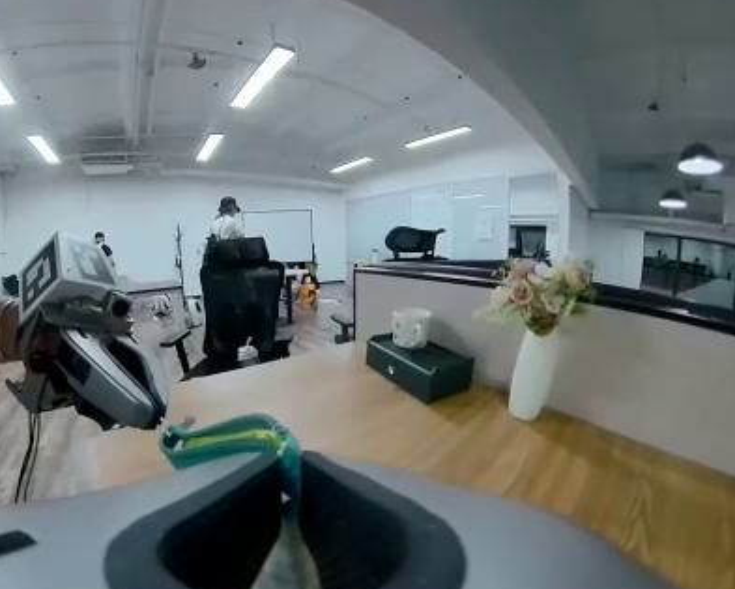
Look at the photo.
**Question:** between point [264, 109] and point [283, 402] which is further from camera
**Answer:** Point [264, 109]

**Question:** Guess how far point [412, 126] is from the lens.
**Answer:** 4.88 metres

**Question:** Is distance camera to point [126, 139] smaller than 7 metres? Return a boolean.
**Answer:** True

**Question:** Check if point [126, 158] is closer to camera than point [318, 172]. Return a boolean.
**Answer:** True

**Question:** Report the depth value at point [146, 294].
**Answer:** 2.15 metres

